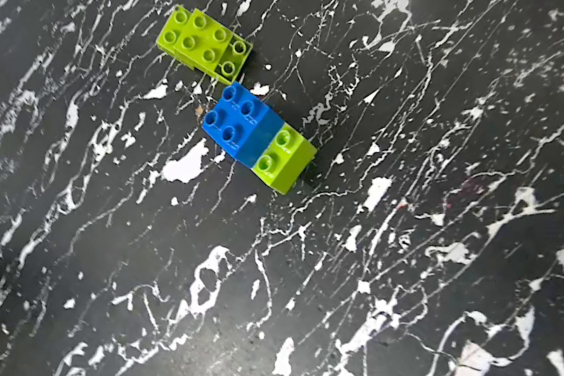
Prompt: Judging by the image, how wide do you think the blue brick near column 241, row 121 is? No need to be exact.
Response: 3 cm

